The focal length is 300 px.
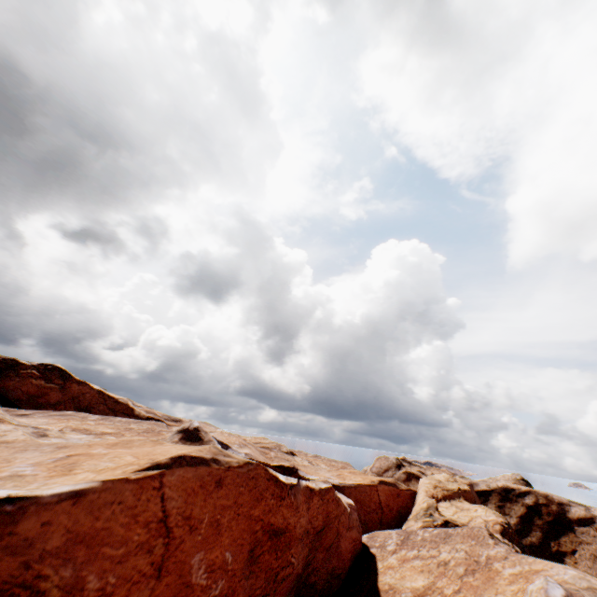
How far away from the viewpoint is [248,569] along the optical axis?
12.9m

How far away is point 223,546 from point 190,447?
4.18 metres

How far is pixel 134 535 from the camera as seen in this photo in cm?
910

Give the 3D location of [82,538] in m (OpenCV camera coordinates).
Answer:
(-5.85, 6.51, 8.09)

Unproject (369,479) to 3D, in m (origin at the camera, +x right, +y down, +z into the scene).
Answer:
(8.49, 21.58, 35.50)

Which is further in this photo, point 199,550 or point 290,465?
point 290,465

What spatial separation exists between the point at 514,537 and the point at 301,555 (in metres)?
25.3

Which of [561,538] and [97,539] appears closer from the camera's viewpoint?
[97,539]

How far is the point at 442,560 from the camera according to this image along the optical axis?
19109mm

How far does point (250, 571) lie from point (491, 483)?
44.5m

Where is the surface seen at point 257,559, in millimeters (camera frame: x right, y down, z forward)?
(-1840, 11826, 13539)

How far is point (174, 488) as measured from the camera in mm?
10328

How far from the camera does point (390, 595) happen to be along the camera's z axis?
17844 mm

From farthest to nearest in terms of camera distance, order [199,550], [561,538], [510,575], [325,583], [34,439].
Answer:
[561,538]
[325,583]
[510,575]
[34,439]
[199,550]

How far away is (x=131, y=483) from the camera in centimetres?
934

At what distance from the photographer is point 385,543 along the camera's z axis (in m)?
22.6

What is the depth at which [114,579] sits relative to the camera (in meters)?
8.62

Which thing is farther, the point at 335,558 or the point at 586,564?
the point at 586,564

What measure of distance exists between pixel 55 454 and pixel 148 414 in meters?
47.9

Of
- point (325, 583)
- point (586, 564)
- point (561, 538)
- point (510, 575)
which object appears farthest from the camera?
point (561, 538)

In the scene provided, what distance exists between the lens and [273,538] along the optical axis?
14.1 m

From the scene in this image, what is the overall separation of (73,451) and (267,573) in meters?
10.4

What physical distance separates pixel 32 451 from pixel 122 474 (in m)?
6.75
